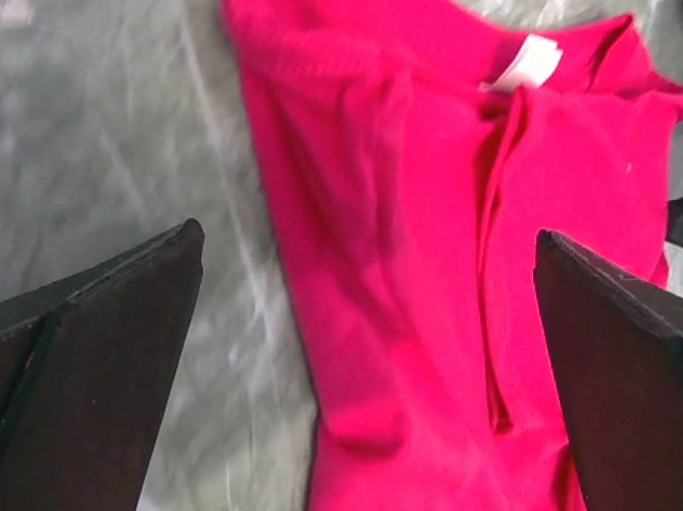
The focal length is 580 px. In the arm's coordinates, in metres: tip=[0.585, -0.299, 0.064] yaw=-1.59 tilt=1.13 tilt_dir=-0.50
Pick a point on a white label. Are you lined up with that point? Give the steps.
White label: pixel (537, 59)
Going straight down, the gripper lands at: (289, 233)
Offset right in the image: about 0.104 m
Offset up in the image: about 0.067 m
Image right, in the arm's axes = (cos(yaw), sin(yaw)) = (cos(-1.59), sin(-1.59)) = (-0.019, -1.000)
Image up, in the arm's axes = (-sin(yaw), cos(yaw)) = (1.000, -0.019)
Move = offset right * image right + offset up * image up = 0.104 * (-0.019, -1.000) + 0.067 * (1.000, -0.019) = (0.065, -0.105) m
New position = tip + move = (0.585, -0.299) + (0.065, -0.105) = (0.650, -0.404) m
Length of the move = sqrt(0.065^2 + (-0.105)^2) = 0.123 m
Lined up (within 0.02 m)? 0.123 >= 0.02, so no
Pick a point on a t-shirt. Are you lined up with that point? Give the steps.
T-shirt: pixel (415, 175)
Going straight down, the gripper lands at: (289, 233)
Offset right in the image: about 0.043 m
Offset up in the image: about 0.019 m
Image right, in the arm's axes = (cos(yaw), sin(yaw)) = (cos(-1.59), sin(-1.59)) = (-0.019, -1.000)
Image up, in the arm's axes = (-sin(yaw), cos(yaw)) = (1.000, -0.019)
Move = offset right * image right + offset up * image up = 0.043 * (-0.019, -1.000) + 0.019 * (1.000, -0.019) = (0.018, -0.043) m
New position = tip + move = (0.585, -0.299) + (0.018, -0.043) = (0.603, -0.342) m
Length of the move = sqrt(0.018^2 + (-0.043)^2) = 0.047 m
Lined up (within 0.02 m)? 0.047 >= 0.02, so no
